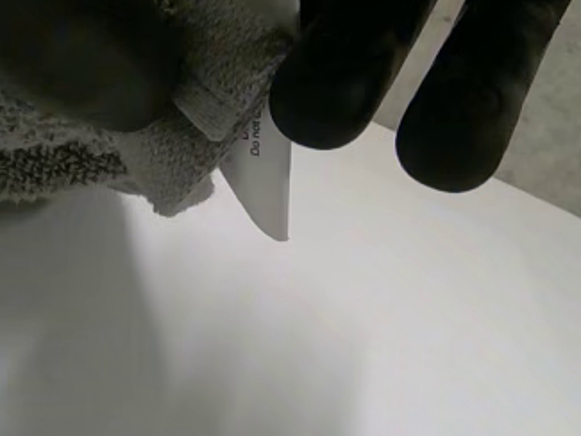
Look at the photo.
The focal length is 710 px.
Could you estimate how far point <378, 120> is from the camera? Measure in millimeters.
664 mm
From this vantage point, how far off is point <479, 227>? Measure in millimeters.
504 mm
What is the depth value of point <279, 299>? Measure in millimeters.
294 mm
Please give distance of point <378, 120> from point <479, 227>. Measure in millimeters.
194 mm
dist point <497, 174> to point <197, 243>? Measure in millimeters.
437 mm
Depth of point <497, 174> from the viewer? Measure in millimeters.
671 mm
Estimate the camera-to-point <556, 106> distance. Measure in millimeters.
642 mm
